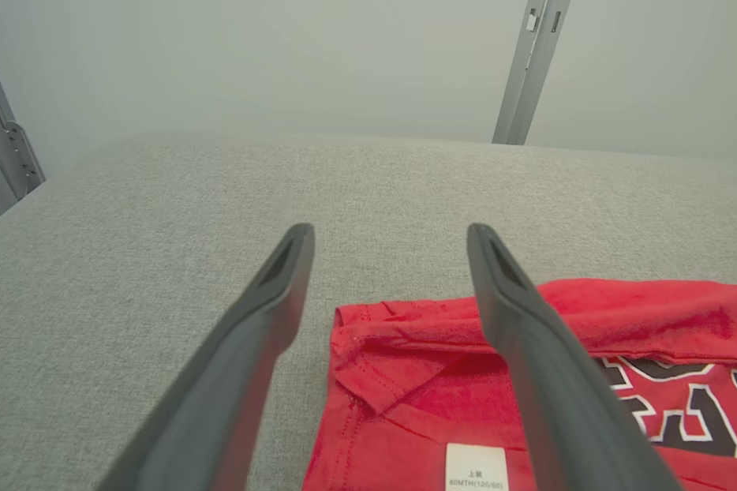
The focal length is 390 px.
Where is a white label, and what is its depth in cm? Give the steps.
Position in the image: (476, 486)
Opposite edges: (445, 477), (506, 477)
Apparent span = 506 - 445 = 61 px
Real span ≈ 2.6 cm
Distance = focal length * real span / apparent span = 390 * 2.6 / 61 = 16.6 cm
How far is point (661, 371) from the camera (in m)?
0.216
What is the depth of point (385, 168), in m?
0.393
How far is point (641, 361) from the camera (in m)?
0.223
